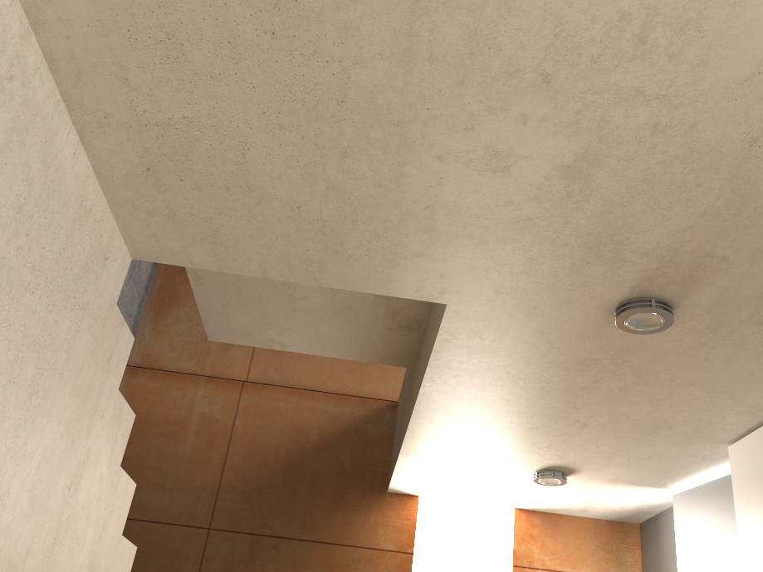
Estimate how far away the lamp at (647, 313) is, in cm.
227.0
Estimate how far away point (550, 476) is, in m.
3.86
